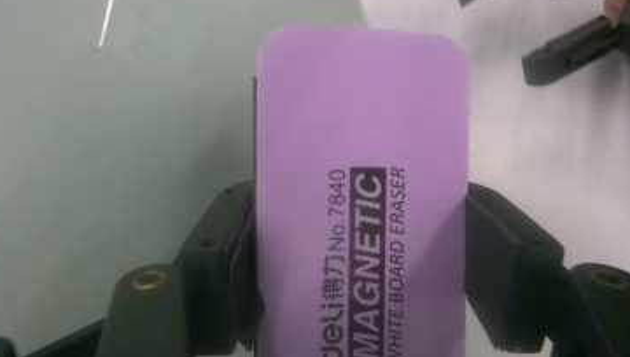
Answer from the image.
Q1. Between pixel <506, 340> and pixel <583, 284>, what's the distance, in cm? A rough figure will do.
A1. 2

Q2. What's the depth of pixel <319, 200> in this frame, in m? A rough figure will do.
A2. 0.08

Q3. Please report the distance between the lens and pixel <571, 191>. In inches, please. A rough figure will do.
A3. 9

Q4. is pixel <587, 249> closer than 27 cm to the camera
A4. Yes

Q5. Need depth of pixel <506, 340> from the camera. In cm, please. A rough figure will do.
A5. 7

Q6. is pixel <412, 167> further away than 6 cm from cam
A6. Yes

